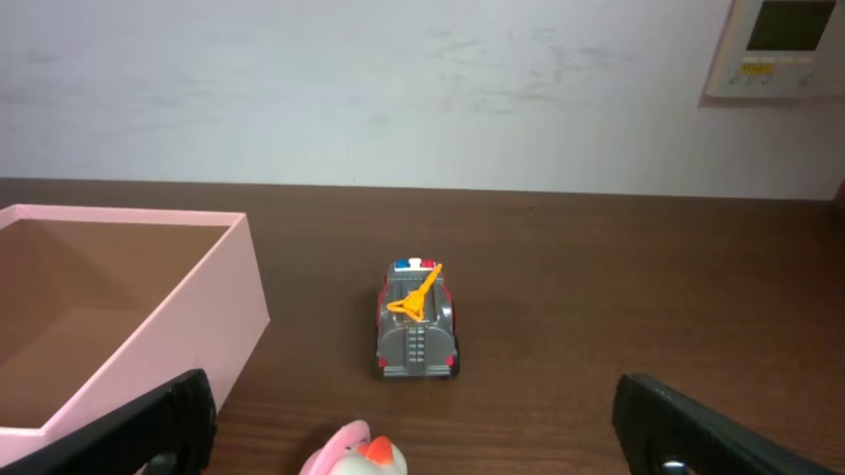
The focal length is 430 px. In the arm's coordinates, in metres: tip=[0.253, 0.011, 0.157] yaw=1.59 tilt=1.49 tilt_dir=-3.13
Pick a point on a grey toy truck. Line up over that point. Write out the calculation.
Grey toy truck: pixel (416, 321)
Where the gripper would land: below the image
Offset right in the image ≈ -0.001 m
Offset up in the image ≈ 0.147 m
Image right, in the arm's axes = (cos(yaw), sin(yaw)) = (cos(1.59), sin(1.59)) = (-0.019, 1.000)
Image up, in the arm's axes = (-sin(yaw), cos(yaw)) = (-1.000, -0.019)
Move = offset right · image right + offset up · image up = -0.001 · (-0.019, 1.000) + 0.147 · (-1.000, -0.019) = (-0.147, -0.004) m
Goal = tip + move = (0.253, 0.011) + (-0.147, -0.004) = (0.106, 0.007) m
Length of the move = √((-0.147)² + (-0.004)²) = 0.147 m
Lined up before moving (within 0.02 m)? 0.147 ≥ 0.02, so no
